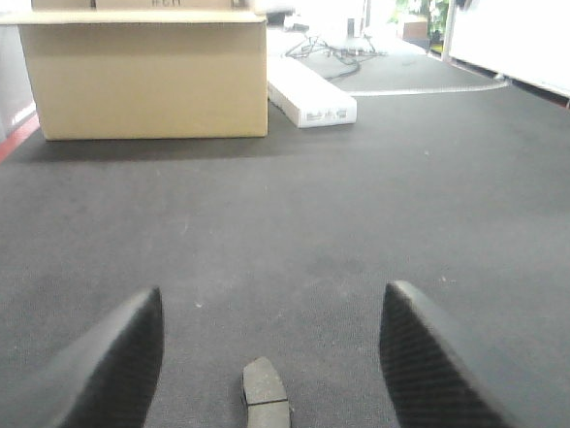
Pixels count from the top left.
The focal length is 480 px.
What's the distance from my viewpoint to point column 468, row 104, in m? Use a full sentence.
From where the picture was taken, point column 468, row 104 is about 1.215 m away.
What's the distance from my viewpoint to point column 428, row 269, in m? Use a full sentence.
From where the picture was taken, point column 428, row 269 is about 0.564 m away.
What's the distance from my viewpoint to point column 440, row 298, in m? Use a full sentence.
From where the picture was taken, point column 440, row 298 is about 0.517 m away.
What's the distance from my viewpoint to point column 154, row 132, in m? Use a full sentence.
From where the picture was taken, point column 154, row 132 is about 0.959 m away.
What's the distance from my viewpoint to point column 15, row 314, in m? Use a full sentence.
From where the picture was taken, point column 15, row 314 is about 0.483 m away.
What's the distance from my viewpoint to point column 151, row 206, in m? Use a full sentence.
From where the picture was taken, point column 151, row 206 is about 0.705 m away.
